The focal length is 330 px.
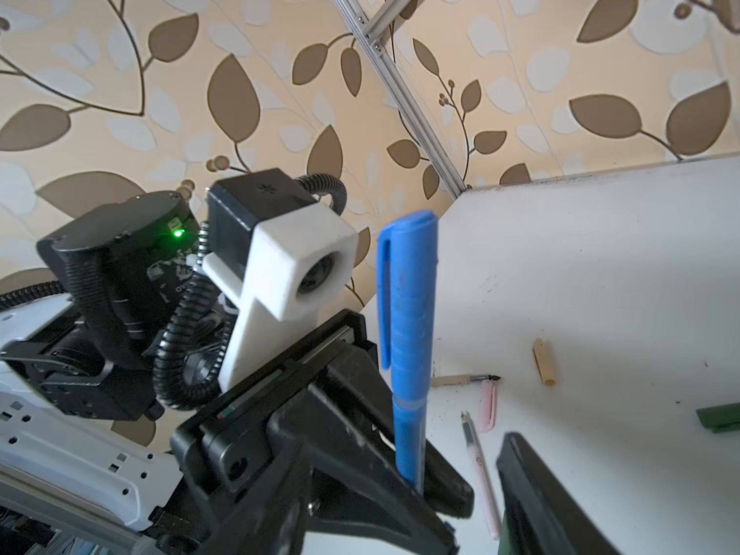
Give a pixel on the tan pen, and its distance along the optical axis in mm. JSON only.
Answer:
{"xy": [463, 380], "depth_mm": 423}

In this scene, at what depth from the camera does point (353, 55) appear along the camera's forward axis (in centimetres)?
76.9

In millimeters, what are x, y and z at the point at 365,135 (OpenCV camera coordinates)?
(-7, -331, 805)

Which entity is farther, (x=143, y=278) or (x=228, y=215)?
(x=143, y=278)

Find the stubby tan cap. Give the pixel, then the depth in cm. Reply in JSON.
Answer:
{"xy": [545, 362], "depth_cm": 35.6}

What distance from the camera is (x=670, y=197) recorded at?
0.40 meters

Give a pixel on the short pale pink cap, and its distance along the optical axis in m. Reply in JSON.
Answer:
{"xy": [488, 404], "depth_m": 0.377}

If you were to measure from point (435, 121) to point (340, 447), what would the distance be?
82.1 cm

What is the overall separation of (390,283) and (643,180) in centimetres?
55.9

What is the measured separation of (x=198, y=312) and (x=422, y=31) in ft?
2.36

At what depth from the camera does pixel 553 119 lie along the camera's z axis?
560 mm

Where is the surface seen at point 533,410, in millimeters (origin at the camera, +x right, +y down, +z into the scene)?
(177, 134, 340)

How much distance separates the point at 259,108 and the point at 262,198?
27.29 inches

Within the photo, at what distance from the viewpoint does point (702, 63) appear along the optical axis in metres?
0.36

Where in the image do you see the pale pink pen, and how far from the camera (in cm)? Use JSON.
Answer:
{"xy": [475, 453], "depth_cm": 35.0}

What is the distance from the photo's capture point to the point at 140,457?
41.2 cm

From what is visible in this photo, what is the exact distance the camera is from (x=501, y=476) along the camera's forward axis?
75 millimetres

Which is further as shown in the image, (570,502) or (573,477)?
(573,477)

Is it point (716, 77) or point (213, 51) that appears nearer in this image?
point (716, 77)

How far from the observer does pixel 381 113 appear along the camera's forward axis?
2.676 ft

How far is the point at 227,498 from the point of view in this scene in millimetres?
138
